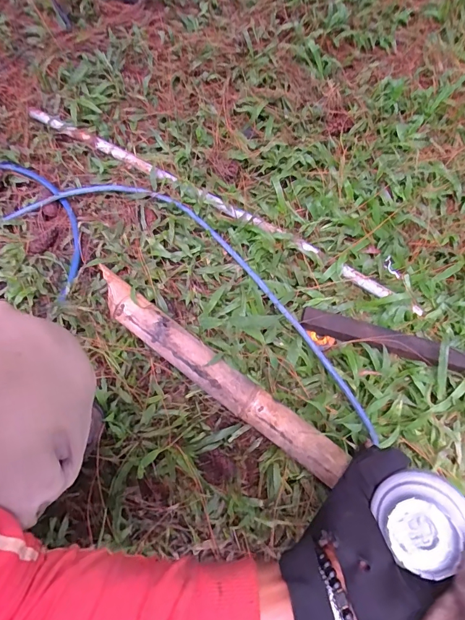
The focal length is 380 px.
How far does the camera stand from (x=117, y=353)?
612 millimetres

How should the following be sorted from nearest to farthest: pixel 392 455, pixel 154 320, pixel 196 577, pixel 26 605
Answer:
1. pixel 26 605
2. pixel 196 577
3. pixel 392 455
4. pixel 154 320

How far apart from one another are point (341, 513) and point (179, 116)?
749 mm

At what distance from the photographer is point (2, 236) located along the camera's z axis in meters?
0.700

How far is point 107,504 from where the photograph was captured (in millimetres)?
561

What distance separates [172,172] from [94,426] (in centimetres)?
48.0

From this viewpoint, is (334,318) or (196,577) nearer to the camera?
(196,577)

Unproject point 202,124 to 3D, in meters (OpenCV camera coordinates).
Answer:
(-0.059, -0.366, 0.754)

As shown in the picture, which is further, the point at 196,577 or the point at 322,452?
the point at 322,452

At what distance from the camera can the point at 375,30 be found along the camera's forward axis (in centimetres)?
86.5

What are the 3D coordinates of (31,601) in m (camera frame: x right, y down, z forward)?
(-0.127, 0.184, 0.242)

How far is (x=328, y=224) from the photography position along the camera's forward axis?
27.63 inches

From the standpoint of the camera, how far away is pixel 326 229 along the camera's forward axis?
70.1cm

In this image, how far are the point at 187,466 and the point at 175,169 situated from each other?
53.3 centimetres

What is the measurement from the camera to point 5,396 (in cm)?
21.5

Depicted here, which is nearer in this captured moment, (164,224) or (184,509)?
(184,509)

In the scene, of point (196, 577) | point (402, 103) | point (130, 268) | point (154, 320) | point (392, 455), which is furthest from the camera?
point (402, 103)

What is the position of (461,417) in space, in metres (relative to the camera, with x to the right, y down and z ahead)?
(0.357, 0.167, 0.596)

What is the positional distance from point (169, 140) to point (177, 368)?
1.502ft

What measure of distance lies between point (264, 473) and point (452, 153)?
68.7 centimetres

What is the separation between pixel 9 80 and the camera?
2.748 ft

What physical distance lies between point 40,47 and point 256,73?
1.615 feet

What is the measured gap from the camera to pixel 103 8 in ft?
2.946
